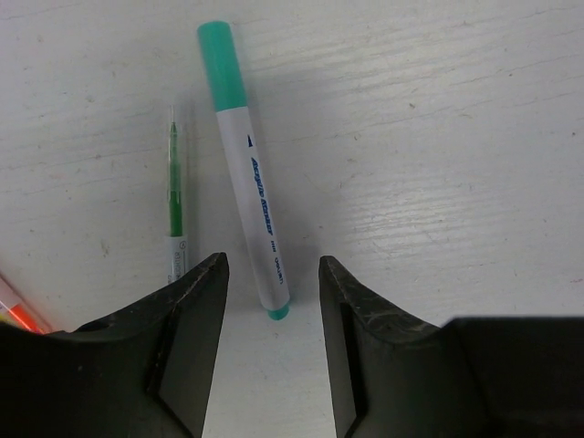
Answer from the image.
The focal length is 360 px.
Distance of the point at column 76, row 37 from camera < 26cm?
Yes.
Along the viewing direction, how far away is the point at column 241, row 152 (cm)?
14.3
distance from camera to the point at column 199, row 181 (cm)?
15.2
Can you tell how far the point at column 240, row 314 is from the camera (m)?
0.171
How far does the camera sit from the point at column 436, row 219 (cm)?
15.5
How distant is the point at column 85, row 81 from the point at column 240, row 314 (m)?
0.120
